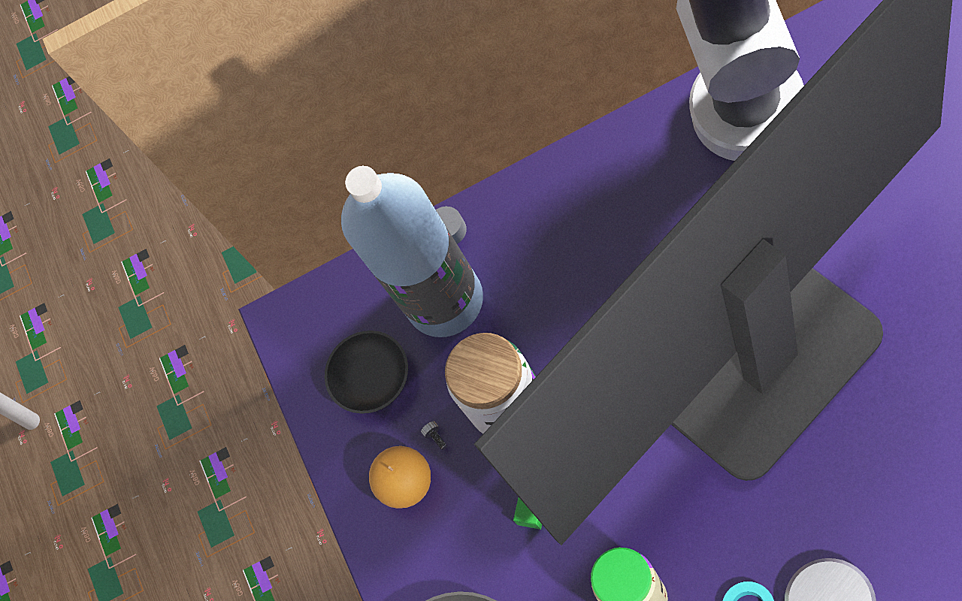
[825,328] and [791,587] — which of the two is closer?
[791,587]

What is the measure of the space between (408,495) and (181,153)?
1.615 feet

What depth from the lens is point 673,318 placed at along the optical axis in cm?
133.3

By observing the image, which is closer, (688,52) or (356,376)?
(356,376)

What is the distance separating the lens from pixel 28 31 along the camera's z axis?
9.197ft

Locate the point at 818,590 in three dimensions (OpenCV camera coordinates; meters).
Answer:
(0.320, 0.275, 1.498)

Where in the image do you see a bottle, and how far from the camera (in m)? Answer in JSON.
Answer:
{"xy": [410, 252], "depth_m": 1.509}

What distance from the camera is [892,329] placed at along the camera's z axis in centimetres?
160.6

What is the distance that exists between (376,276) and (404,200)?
12.1 centimetres

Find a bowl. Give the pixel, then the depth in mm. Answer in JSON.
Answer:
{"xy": [366, 372], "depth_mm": 1716}

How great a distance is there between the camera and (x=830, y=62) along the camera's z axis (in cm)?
124.0

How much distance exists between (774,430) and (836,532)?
11.7cm

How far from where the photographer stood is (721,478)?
1592mm

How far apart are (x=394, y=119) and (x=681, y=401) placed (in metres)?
0.61

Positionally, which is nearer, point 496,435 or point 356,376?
point 496,435

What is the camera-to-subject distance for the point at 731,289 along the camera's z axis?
1.36 metres

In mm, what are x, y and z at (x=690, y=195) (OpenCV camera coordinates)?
(226, -113, 1708)

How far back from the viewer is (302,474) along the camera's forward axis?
239.1cm

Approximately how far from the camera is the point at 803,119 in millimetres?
1261
